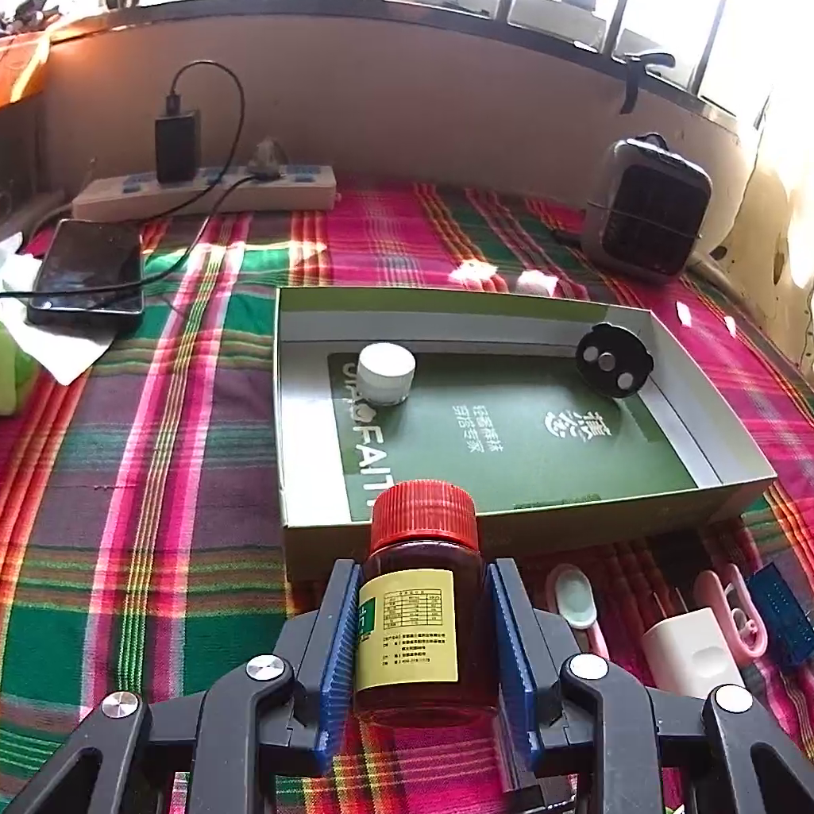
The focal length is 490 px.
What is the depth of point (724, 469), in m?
0.245
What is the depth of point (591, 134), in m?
0.492
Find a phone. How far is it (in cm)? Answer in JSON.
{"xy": [88, 253], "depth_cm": 26.7}
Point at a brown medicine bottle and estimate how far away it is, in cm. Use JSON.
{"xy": [428, 630], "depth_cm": 9.1}
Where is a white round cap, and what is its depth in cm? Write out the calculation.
Pixel: (383, 372)
Opposite edges: (378, 406), (390, 343)
Size in the image = √((390 − 378)² + (406 − 343)²) = 64 px
Real size ≈ 3.2 cm
Depth = focal length × real size ÷ size in the image = 490 × 3.2 ÷ 64 = 24.5 cm
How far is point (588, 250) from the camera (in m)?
0.429
